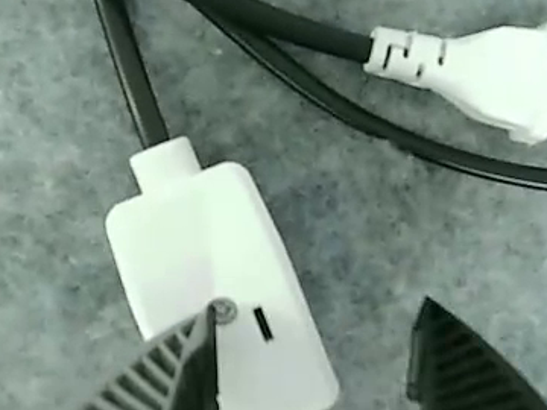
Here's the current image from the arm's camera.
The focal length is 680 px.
What distance is the spot at [452, 201] from the camera at? Answer in millimetres. A rough figure will do. Answer: 148
What distance is the spot at [362, 32] from the camera at? Answer in millimetres. A rough figure will do. Answer: 142
What distance is the spot at [333, 100] from the camera at? Answer in millimetres. A rough figure will do. Answer: 140
What distance is the spot at [409, 406] from the camera at? Answer in millimetres. A rough figure will do. Answer: 150
What distance is the spot at [453, 204] from the camera at? Answer in millimetres. A rough figure will do. Answer: 148
What distance is the spot at [34, 227] from the camera at? Answer in millimetres. A rough figure will do. Answer: 136
Between the spot at [362, 32] and the spot at [452, 201], what's the distance? Answer in millimetres. A rough figure will do. Answer: 41
Please give distance of the spot at [34, 227] from the spot at [453, 204]. Answer in millimetres. A rough figure will do. Answer: 87
